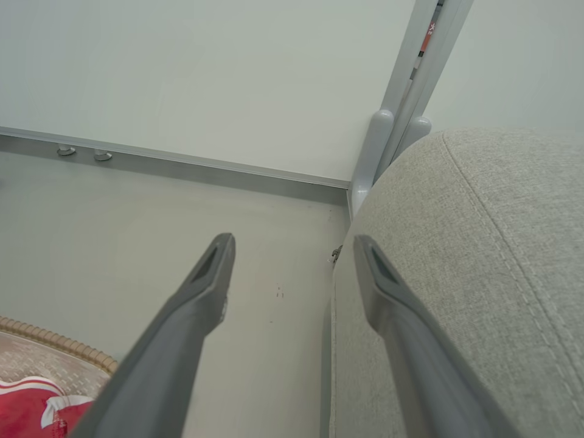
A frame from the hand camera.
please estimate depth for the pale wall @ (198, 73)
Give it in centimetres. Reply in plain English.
Seen from the camera, the pale wall @ (198, 73) lies at a depth of 49.8 centimeters.

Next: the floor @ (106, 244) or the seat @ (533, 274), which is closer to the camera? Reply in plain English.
The floor @ (106, 244) and the seat @ (533, 274) differ in depth, and the closer of them is the seat.

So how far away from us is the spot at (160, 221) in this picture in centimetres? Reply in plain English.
From the viewpoint of this photo, the spot at (160, 221) is 55.8 centimeters away.

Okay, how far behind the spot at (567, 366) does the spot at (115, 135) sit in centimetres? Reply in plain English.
The spot at (115, 135) is farther from the camera than the spot at (567, 366) by 47.5 centimeters.

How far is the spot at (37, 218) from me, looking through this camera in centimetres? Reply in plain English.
The spot at (37, 218) appears at a camera distance of 51.8 centimeters.

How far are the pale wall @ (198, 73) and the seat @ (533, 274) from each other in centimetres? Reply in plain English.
A straight line from the pale wall @ (198, 73) to the seat @ (533, 274) would be 52.7 centimeters long.

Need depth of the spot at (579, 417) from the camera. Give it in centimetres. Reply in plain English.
The distance between the camera and the spot at (579, 417) comes out to 9.8 centimeters.

